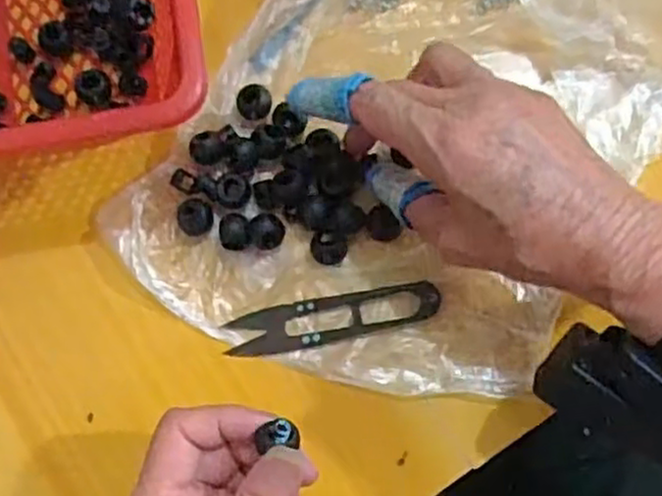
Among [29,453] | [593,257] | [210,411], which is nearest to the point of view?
[593,257]

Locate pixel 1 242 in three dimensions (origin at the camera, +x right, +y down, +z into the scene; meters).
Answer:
(-0.163, -0.003, 0.363)

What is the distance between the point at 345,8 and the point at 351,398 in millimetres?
201

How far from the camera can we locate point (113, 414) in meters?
0.347

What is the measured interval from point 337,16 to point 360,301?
0.495ft

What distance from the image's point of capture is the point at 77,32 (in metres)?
0.380

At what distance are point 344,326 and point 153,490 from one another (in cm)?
11.6

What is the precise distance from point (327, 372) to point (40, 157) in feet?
0.592

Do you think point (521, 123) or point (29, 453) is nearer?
point (521, 123)

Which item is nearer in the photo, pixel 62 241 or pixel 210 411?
pixel 210 411

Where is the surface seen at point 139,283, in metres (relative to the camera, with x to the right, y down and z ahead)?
(-0.092, 0.017, 0.354)

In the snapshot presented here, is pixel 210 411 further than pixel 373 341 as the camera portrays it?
No

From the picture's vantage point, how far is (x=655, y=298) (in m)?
0.260

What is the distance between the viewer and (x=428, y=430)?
34.1 cm

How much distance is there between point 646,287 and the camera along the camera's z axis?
26.1cm

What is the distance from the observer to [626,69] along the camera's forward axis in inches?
14.72

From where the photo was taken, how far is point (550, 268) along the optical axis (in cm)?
27.7

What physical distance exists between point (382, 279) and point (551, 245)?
0.103 metres

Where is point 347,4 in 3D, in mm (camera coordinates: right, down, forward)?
(9, -128, 386)

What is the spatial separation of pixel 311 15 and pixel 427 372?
19.2cm

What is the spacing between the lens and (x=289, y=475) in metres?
0.287

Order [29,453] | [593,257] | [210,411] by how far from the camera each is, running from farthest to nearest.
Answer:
[29,453], [210,411], [593,257]

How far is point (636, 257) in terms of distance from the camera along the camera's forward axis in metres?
0.264
